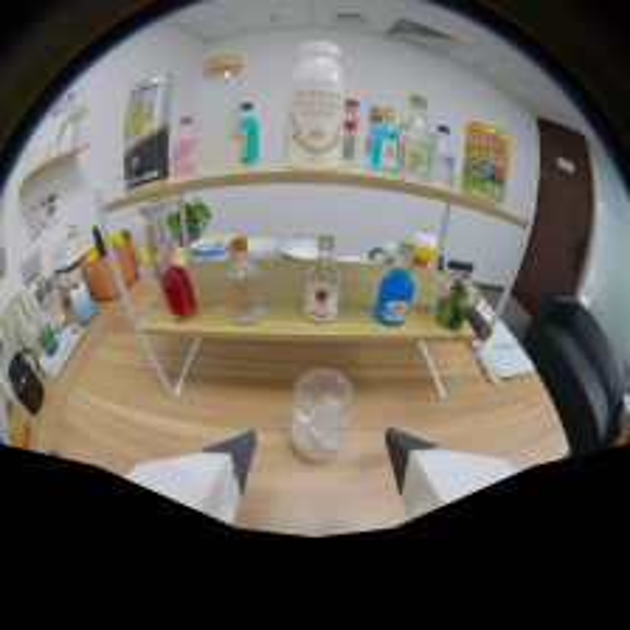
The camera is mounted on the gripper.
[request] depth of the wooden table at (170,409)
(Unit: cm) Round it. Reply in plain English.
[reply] 34 cm or so.
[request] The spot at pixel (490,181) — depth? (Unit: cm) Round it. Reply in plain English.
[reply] Approximately 17 cm.
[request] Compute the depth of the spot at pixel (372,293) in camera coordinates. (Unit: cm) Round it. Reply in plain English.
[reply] Roughly 35 cm from the viewpoint.
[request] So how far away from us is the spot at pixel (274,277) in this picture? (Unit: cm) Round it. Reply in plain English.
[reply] That's 38 cm.
